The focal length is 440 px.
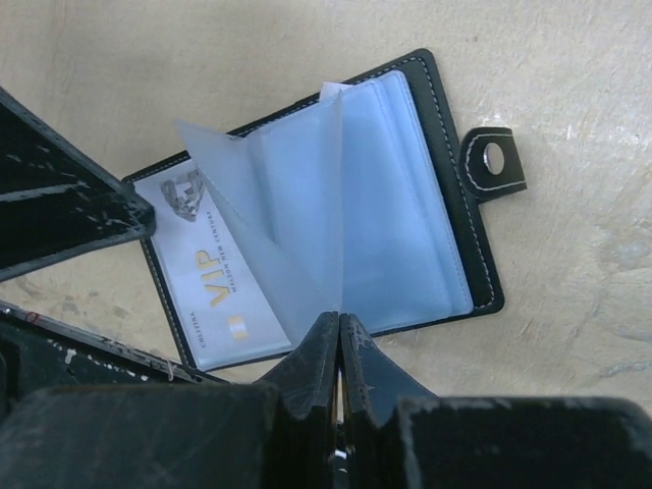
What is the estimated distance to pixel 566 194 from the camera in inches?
6.15

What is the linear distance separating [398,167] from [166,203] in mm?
112

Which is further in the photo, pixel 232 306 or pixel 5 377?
pixel 5 377

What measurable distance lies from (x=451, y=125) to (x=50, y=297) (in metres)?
0.240

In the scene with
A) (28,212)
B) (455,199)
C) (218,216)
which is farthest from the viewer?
(218,216)

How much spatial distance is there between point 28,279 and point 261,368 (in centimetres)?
15.8

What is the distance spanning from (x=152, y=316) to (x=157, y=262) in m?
0.034

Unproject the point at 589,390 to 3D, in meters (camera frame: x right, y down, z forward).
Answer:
(0.102, 0.057, 0.164)

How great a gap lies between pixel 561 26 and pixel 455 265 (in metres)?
0.090

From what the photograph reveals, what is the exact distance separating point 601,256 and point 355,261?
0.091 meters

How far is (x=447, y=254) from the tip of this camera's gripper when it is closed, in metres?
0.051

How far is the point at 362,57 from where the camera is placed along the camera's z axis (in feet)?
0.573

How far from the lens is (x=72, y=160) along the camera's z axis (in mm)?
152

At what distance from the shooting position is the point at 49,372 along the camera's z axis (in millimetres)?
267

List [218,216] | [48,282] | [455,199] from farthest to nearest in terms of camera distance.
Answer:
[48,282] > [218,216] > [455,199]

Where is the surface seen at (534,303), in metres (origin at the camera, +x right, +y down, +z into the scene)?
(0.081, 0.023, 0.167)

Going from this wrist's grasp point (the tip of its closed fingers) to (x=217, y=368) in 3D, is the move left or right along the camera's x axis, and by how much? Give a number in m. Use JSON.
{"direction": "left", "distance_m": 0.058}

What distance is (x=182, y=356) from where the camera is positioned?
8.89 inches

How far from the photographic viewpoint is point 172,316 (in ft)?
0.734

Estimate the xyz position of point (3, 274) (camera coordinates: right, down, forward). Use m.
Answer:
(-0.095, 0.009, 0.134)

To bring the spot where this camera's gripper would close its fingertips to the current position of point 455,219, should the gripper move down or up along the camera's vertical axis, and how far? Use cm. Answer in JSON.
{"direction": "up", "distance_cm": 3.8}

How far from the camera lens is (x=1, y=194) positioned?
0.454ft

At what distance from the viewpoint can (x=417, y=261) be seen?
169 mm

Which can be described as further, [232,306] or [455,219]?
[232,306]

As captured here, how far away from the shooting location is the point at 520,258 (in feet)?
0.544

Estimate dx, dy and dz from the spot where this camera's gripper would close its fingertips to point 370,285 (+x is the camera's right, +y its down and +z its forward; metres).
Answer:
(0.013, -0.012, 0.028)

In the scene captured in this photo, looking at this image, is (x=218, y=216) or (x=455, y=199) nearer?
(x=455, y=199)
